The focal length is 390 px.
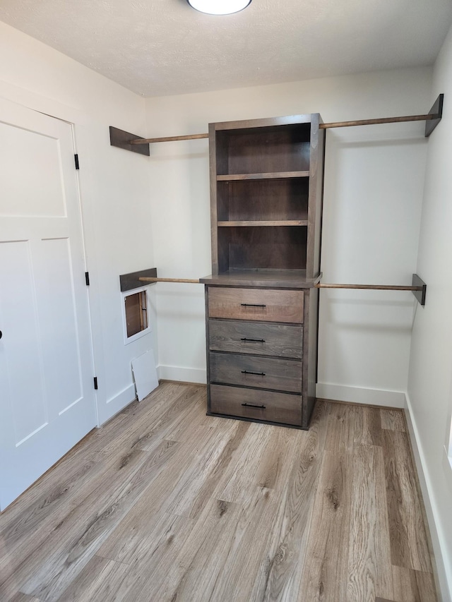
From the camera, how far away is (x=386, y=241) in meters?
2.69

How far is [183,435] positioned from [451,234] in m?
1.94

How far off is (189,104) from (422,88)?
162 centimetres

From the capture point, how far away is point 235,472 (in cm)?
217

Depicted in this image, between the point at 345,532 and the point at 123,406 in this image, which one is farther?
the point at 123,406

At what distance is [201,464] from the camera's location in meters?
2.24

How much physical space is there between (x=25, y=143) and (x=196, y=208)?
4.51 ft

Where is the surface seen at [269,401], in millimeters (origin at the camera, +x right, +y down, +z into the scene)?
(297, 690, 2633)

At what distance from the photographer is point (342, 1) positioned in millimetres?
1666

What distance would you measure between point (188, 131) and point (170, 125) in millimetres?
159

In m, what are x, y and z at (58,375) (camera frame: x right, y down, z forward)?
(-0.99, 0.44, 2.28)

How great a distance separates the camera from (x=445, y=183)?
1.87 meters

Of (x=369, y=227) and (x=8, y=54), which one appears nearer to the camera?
(x=8, y=54)

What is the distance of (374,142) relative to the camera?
103 inches

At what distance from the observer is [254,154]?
285cm

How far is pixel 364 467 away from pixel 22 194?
237cm

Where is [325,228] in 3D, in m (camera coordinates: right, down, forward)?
(0.73, -0.53, 2.81)

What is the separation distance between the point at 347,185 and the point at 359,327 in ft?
3.37

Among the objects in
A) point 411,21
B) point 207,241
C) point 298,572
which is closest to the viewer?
point 298,572

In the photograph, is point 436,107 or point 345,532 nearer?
point 345,532

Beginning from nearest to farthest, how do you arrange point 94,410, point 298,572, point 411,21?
point 298,572
point 411,21
point 94,410

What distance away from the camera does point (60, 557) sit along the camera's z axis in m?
1.63

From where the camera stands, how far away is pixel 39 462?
7.00 ft
